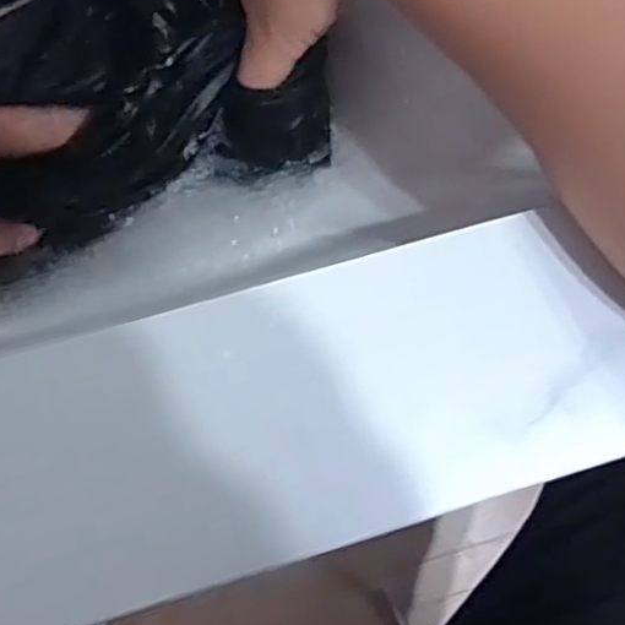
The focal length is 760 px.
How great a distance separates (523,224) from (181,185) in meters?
0.174

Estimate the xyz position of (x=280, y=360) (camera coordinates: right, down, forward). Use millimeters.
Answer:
(-12, 17, 270)

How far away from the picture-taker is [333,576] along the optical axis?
3.497ft

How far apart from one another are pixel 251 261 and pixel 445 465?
0.136 m

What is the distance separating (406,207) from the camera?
0.355 meters

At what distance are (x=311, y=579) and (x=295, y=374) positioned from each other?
2.845 feet

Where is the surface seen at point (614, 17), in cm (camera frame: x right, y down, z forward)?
(8.9, -8.7, 22.1)

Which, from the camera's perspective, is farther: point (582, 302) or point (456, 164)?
point (456, 164)

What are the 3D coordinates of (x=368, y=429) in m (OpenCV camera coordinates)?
(0.019, 0.040, 0.268)

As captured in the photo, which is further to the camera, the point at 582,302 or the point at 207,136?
the point at 207,136

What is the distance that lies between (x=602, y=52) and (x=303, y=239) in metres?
0.167

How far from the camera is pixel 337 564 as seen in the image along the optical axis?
106.9 cm

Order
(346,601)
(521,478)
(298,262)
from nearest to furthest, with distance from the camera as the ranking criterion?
(521,478), (298,262), (346,601)

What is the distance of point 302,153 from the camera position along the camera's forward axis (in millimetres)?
372

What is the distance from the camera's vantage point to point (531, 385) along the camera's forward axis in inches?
10.49

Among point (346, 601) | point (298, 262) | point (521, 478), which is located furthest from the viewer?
point (346, 601)

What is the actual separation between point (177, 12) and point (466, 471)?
0.257 m

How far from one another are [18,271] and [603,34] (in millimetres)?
269

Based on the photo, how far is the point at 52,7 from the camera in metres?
0.357

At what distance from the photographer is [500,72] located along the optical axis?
25.5 cm

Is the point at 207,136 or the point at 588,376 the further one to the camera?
the point at 207,136

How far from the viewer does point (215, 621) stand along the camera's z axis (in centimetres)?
104.5

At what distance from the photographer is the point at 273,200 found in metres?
0.365
